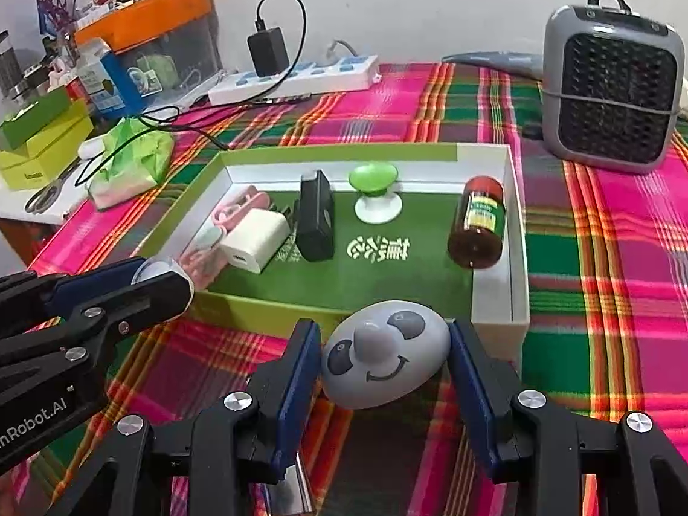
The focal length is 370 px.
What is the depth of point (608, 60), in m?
0.209
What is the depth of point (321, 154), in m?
0.280
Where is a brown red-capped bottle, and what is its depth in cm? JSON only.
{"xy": [474, 243], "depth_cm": 19.9}
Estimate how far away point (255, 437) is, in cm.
7.0
